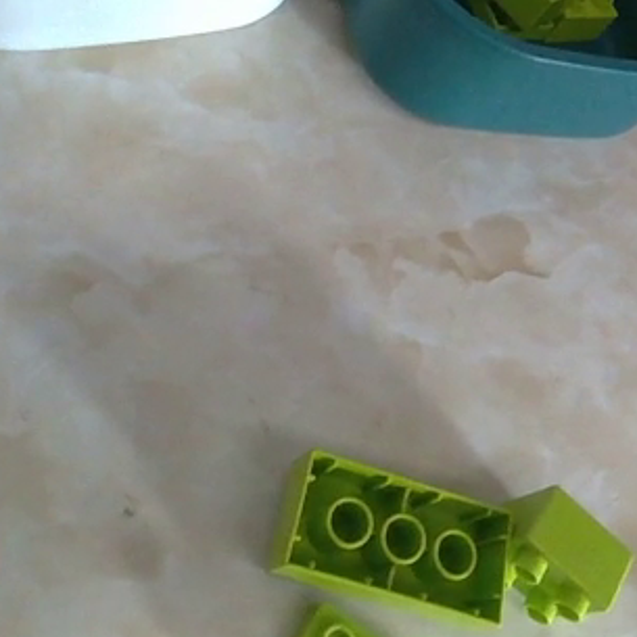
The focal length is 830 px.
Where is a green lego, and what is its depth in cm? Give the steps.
Pixel: (368, 531)
Opposite edges: (283, 510), (506, 565)
Size in the image = sqrt((506 - 283)**2 + (565 - 510)**2) = 230 px
Actual size ~ 6.5 cm
Depth = focal length * actual size / size in the image = 830 * 6.5 / 230 = 23.5 cm
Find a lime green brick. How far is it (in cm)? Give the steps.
Pixel: (567, 562)
Opposite edges: (568, 493), (571, 618)
Size in the image = sqrt((571 - 568)**2 + (618 - 493)**2) = 125 px
Actual size ~ 3.4 cm
Depth = focal length * actual size / size in the image = 830 * 3.4 / 125 = 22.6 cm
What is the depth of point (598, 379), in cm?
30.0
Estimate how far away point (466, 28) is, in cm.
25.6
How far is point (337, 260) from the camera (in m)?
0.280
